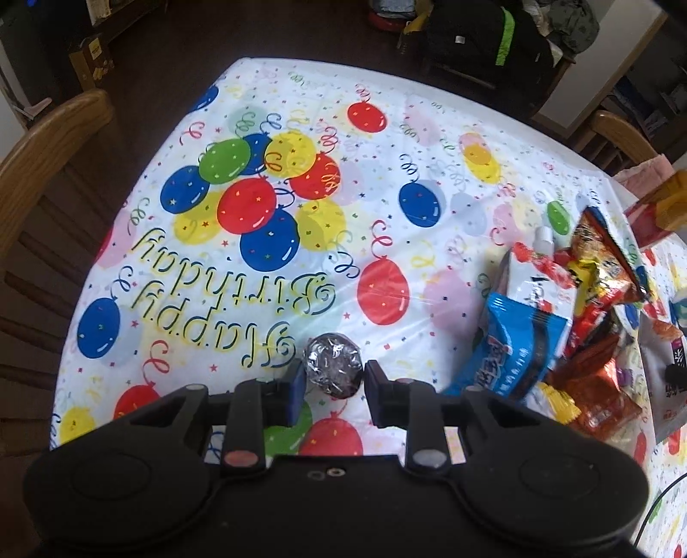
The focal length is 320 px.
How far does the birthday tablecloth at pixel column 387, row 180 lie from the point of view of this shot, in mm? 256 mm
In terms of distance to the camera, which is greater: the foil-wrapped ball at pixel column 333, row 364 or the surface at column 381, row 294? The surface at column 381, row 294
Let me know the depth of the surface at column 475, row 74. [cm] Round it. 131 cm
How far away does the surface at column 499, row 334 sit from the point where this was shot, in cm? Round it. 17 cm
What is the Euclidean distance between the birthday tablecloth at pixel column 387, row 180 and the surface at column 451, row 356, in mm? 150 mm
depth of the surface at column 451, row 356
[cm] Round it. 21 cm
